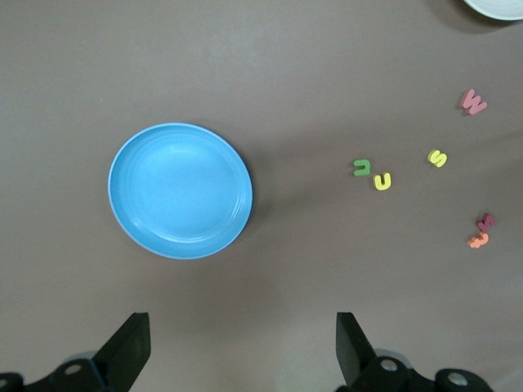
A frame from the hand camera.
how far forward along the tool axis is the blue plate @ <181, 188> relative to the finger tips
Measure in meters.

0.296 m

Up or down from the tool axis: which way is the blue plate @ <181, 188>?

Up

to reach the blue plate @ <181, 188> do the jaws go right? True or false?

False

